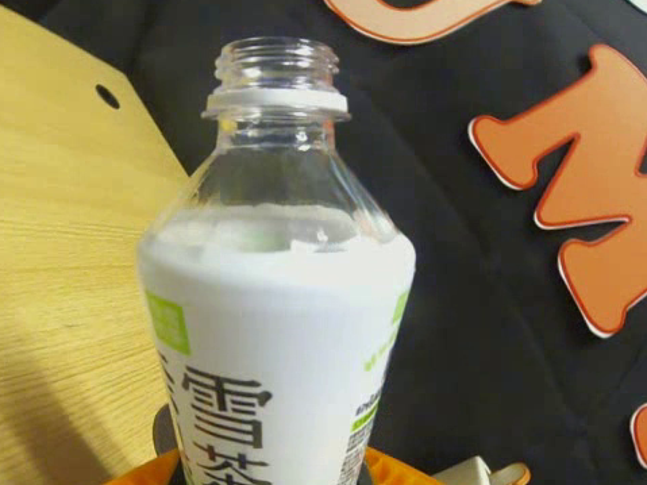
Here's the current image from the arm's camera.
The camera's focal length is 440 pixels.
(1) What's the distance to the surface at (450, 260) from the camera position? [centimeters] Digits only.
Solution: 50.0
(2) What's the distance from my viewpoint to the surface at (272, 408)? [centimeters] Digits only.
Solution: 7.8
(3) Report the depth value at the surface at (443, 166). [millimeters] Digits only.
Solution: 512
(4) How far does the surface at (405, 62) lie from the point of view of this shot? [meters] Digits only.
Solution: 0.528
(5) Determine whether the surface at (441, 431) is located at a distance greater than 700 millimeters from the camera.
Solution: no
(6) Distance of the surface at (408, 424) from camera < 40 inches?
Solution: yes
